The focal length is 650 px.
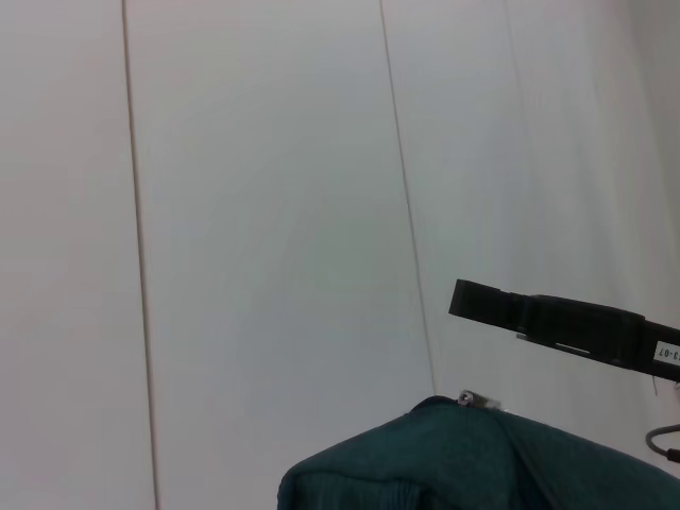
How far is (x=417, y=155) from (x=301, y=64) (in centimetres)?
20.4

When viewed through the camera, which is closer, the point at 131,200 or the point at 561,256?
the point at 131,200

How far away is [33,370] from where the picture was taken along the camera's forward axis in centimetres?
43.5

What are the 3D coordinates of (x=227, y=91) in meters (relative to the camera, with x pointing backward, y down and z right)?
(-0.609, -0.156, -0.098)

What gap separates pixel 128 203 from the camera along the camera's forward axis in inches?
20.06

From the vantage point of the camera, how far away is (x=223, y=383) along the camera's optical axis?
54.3 centimetres

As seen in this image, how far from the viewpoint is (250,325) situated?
1.888 ft

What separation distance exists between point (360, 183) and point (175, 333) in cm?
29.8

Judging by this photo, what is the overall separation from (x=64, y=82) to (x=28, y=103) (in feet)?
0.12

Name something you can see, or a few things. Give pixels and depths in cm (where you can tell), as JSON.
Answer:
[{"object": "pale panelled wall", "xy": [267, 213], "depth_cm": 61.6}, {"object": "bag", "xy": [478, 458]}]

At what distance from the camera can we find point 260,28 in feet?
2.16

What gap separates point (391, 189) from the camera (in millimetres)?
767

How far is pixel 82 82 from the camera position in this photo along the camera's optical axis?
502 mm

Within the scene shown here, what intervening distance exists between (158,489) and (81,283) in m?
0.16

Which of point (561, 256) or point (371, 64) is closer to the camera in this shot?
point (371, 64)

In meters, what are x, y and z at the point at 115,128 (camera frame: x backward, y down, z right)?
(-0.514, -0.103, -0.172)

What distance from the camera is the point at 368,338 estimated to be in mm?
687
